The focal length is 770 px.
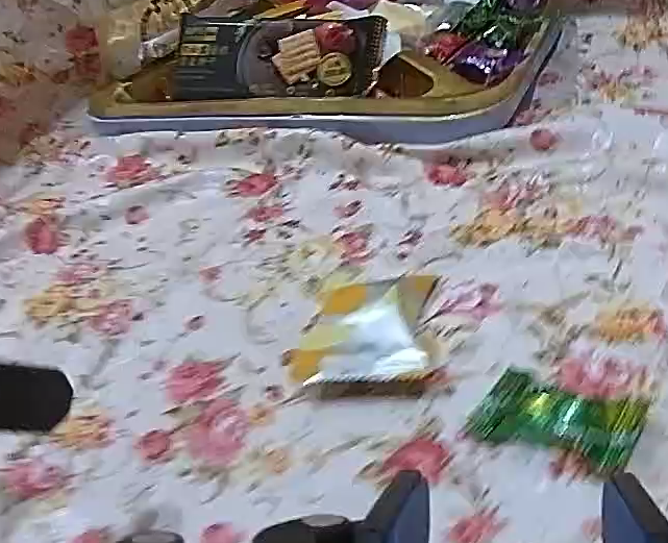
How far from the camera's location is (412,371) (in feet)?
0.953

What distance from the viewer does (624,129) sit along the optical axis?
1.288ft

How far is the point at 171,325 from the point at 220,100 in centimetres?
17.0

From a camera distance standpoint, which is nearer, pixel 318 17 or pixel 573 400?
pixel 573 400

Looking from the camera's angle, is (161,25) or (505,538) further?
(161,25)

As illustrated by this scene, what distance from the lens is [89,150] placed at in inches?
20.65

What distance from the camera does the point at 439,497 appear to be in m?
0.259

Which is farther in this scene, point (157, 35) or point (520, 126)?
point (157, 35)

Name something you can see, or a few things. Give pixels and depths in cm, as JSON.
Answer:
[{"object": "crinkly green foil candy wrapper", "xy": [561, 418], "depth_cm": 25.8}]

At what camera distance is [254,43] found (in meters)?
0.465

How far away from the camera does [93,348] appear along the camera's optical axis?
14.32 inches

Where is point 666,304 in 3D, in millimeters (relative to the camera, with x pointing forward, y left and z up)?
(303, -137, -14)

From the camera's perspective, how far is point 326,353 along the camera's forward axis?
30.6cm

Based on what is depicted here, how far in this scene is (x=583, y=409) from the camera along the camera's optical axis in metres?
0.259

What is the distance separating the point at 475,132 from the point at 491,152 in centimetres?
1.4

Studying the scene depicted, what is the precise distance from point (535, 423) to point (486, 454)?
2.1 cm

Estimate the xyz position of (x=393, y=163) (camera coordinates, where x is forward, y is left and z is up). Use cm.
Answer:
(41.9, -3.1, 5.8)

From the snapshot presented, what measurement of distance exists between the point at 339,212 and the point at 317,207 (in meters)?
0.014
